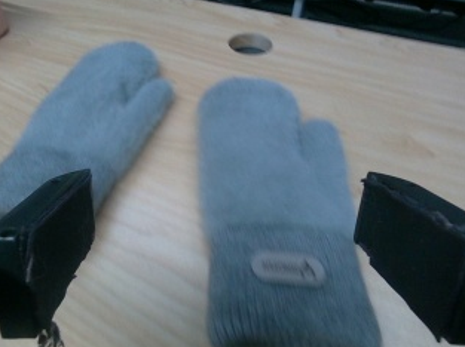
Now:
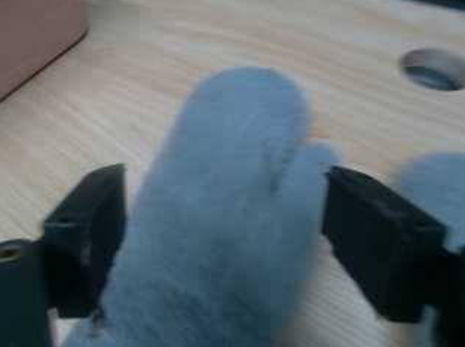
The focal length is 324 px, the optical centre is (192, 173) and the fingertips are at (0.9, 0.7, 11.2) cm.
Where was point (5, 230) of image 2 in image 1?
out of view
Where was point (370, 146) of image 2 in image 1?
[200, 85]
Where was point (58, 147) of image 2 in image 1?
out of view
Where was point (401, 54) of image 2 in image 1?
[230, 36]
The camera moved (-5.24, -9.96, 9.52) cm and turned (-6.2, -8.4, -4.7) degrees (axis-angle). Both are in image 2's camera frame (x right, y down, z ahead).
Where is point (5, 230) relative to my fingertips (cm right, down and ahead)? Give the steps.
Match in image 1: out of view, so can't triangulate
Estimated depth ≈ 19.3 cm
Right of the camera ≈ -11.3 cm
Down from the camera ≈ 3.5 cm
Offset = (right, down, depth) − fingertips = (-11.3, 3.5, 19.3) − (0.9, 0.7, 11.2) = (-12.2, 2.8, 8.1) cm
Is that point where the fingertips would close? no
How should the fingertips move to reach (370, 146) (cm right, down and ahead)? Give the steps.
Match in image 1: (200, 85)
Lens distortion: small
Corrected for the turn = (200, 85) rotated by (6.2, 8.4, 4.7) degrees = (258, 47)
Parallax in x = 258 − 370 = -112 px
Pixels from centre = 258 − 192 = 66 px
Depth = (focal length × move right − pixels from centre × move ahead) ÷ parallax = (324 × (-5.24) − 66 × 9.52) ÷ (-112) = (-1697.76 − 628.32) ÷ (-112) = -2326.08 ÷ (-112) = 20.8 cm
Right of the camera = (x − centre x) × depth ÷ focal length = (370 − 192) × 20.8 ÷ 324 = 11.4 cm
Down from the camera = (y − centre y) × depth ÷ focal length = (146 − 173) × 20.8 ÷ 324 = -1.7 cm
Offset = (right, down, depth) − fingertips = (11.4, -1.7, 20.8) − (0.9, 0.7, 11.2) = (10.5, -2.4, 9.6) cm
Is that point where the fingertips would close? no
